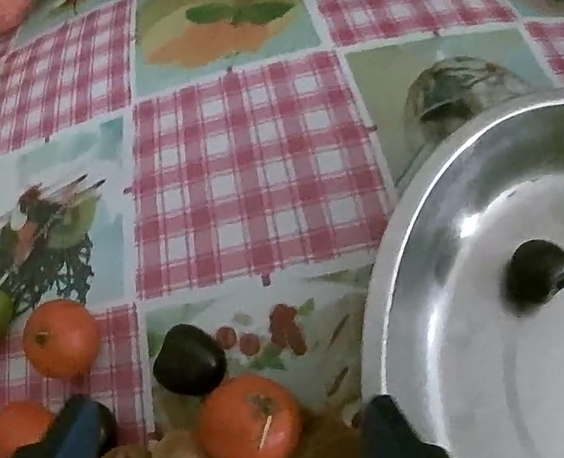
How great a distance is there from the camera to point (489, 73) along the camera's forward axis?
0.228 m

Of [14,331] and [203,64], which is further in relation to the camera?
[203,64]

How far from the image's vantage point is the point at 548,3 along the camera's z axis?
9.71 inches

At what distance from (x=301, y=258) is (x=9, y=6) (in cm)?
35.7

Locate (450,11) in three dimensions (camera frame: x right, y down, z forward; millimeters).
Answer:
(110, -140, 252)

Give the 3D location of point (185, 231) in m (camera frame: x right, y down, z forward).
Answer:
(-0.047, 0.001, 0.216)

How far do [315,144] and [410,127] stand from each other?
0.162 ft

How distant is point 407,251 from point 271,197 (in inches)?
3.07

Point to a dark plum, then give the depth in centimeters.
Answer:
[537,271], 16.1 centimeters

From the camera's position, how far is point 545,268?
0.160 metres

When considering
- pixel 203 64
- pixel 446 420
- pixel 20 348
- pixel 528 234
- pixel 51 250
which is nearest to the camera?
pixel 446 420

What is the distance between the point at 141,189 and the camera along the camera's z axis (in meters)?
0.232

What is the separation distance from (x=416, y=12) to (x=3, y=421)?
31.6 centimetres

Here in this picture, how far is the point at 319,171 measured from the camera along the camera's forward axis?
21.7 cm

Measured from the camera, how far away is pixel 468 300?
178 millimetres

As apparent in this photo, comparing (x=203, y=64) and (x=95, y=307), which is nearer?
(x=95, y=307)

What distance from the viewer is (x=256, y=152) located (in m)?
0.228

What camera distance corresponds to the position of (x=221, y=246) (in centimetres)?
20.9
